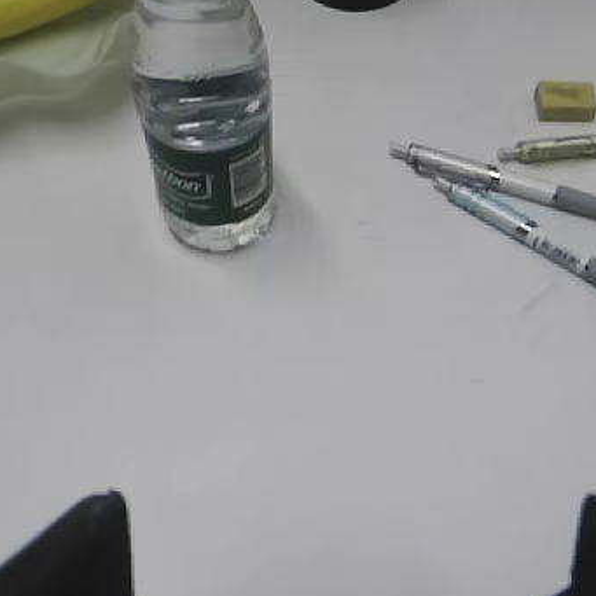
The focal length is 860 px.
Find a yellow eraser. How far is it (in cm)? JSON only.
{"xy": [561, 102], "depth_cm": 49.5}
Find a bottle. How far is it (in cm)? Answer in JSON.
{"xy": [200, 81], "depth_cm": 34.4}
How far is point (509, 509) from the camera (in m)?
0.376
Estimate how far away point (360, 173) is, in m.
0.476
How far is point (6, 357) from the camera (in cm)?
40.7
